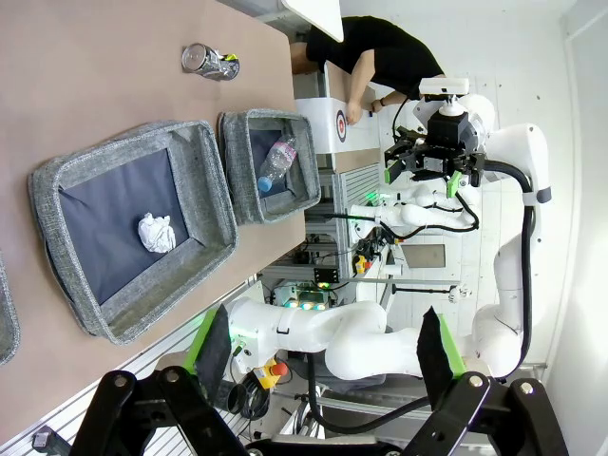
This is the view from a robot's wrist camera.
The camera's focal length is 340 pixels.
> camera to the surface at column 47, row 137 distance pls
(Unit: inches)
Roughly 14.1 in.
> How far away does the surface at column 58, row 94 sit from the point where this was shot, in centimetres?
Roughly 36.5 cm.
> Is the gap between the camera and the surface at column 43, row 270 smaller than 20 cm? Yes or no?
No.
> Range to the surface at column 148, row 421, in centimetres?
Roughly 9.4 cm.
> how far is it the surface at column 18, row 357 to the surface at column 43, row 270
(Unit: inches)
Roughly 4.6 in.
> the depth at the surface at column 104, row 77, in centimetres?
Roughly 43.4 cm.
